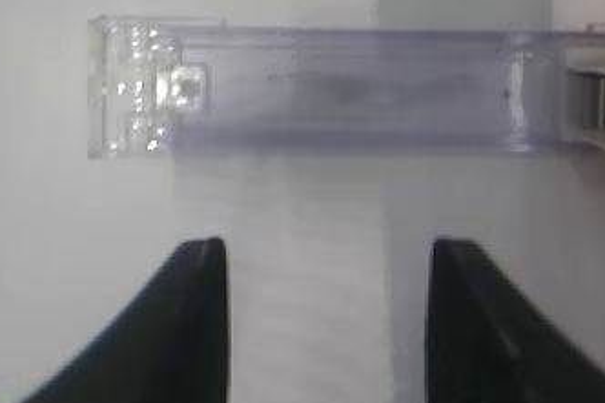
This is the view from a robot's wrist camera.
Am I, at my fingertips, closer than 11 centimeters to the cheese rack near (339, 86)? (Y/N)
N.
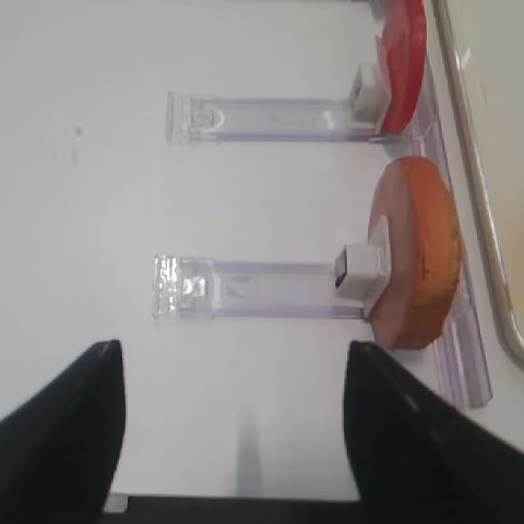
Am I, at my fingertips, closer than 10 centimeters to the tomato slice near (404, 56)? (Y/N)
N.
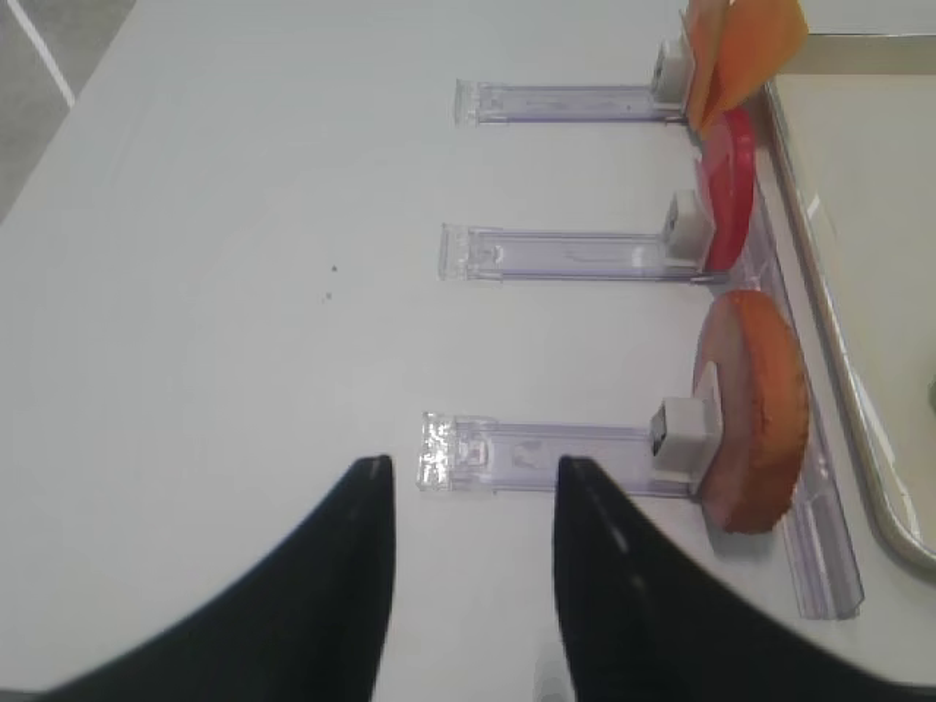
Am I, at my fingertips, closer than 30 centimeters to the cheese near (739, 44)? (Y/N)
N.
